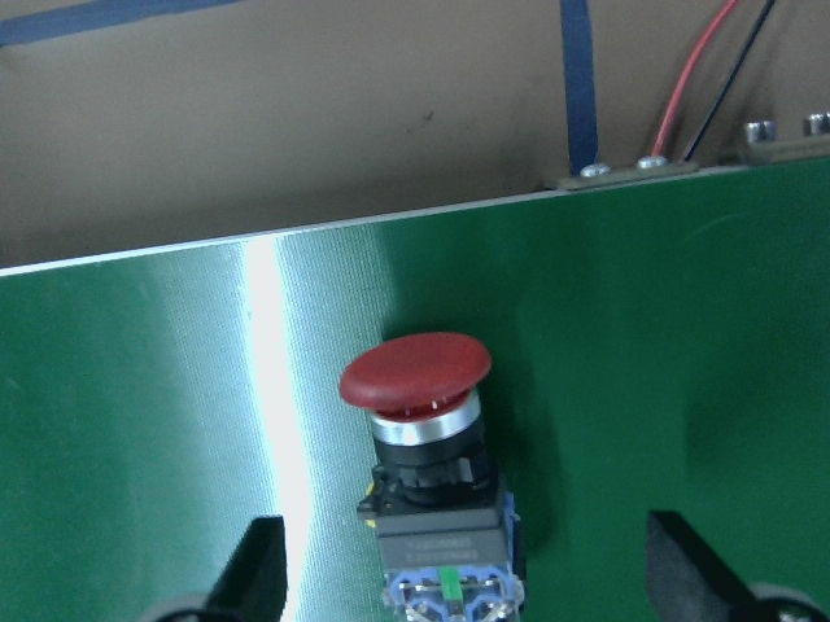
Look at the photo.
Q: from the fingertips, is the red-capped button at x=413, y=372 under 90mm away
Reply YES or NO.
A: YES.
